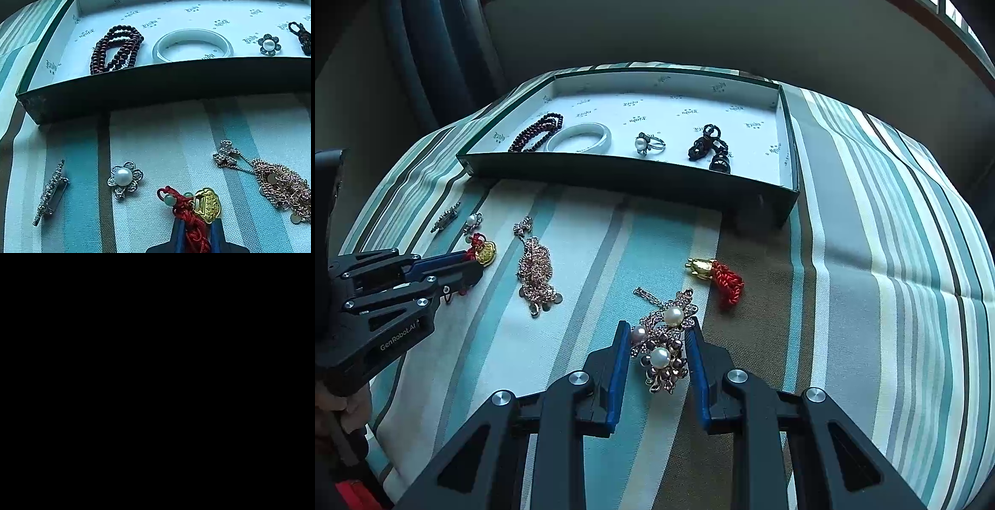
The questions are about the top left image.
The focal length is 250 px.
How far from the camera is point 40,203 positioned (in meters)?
0.135

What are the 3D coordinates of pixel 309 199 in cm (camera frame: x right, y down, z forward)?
(8.9, 4.0, 11.8)

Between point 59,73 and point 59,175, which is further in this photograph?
point 59,73

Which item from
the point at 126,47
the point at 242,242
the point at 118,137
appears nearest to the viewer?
the point at 242,242

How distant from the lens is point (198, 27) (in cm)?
25.2

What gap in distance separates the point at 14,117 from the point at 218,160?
7.21 inches

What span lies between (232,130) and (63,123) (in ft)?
0.416

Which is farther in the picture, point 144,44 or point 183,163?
point 144,44

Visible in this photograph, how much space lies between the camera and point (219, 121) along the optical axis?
6.58 inches

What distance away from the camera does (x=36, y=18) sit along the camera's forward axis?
401 millimetres

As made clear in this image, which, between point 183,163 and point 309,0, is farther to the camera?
point 309,0

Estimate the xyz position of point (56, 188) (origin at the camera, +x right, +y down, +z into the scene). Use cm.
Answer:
(-6.7, 3.8, 15.0)

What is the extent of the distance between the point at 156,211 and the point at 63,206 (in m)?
0.061

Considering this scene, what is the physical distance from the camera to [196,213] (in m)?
0.123

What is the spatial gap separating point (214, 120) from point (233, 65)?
41 mm

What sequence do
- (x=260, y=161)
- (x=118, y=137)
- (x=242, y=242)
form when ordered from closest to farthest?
(x=242, y=242) → (x=260, y=161) → (x=118, y=137)

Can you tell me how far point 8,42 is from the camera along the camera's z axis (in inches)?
14.19

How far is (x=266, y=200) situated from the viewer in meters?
0.127

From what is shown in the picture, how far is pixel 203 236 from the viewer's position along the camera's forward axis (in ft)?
0.367

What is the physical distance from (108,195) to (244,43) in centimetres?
18.7

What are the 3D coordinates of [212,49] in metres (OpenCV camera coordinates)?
(0.051, -0.074, 0.221)

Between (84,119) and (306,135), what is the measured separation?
16.4 centimetres

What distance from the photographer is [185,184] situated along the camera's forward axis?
0.141m
